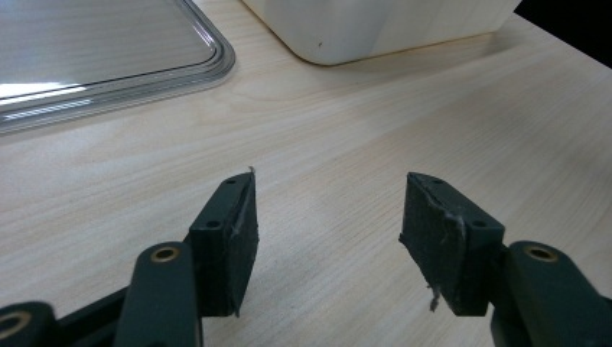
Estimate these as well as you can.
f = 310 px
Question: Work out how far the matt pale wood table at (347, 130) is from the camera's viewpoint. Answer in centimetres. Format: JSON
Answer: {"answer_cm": 18.9}

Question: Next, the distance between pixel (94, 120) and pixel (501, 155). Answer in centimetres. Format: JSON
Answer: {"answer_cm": 24.4}

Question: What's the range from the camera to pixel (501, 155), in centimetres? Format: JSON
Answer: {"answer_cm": 21.3}

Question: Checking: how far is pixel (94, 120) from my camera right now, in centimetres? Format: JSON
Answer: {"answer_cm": 14.9}

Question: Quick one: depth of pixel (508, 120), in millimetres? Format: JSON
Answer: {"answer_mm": 244}

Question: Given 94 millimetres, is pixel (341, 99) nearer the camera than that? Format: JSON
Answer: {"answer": false}

